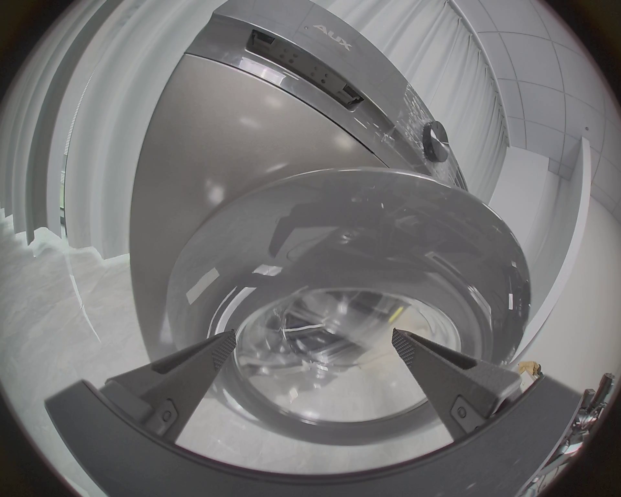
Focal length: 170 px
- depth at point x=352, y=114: 0.140 m.
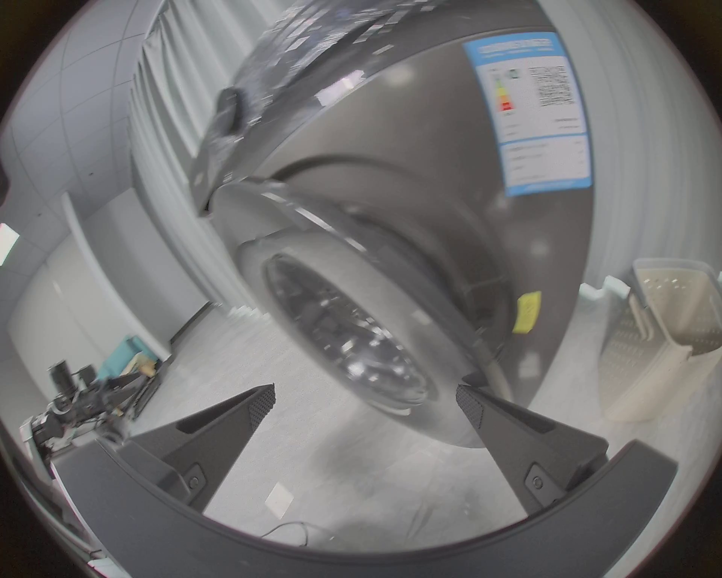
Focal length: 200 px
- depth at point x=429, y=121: 0.108 m.
